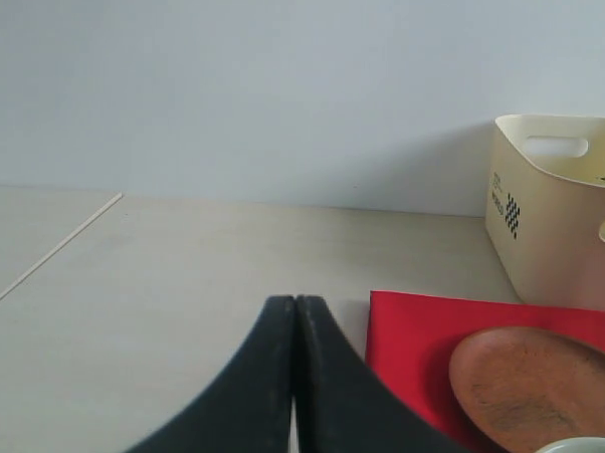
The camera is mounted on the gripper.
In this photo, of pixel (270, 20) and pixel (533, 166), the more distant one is pixel (270, 20).
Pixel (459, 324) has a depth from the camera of four hundred sixty-seven millimetres.
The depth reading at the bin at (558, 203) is four hundred forty-nine millimetres.
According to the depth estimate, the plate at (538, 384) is four hundred two millimetres from the camera.
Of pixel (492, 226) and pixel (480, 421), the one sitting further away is pixel (492, 226).
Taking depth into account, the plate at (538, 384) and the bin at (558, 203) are one hundred fifty-eight millimetres apart.
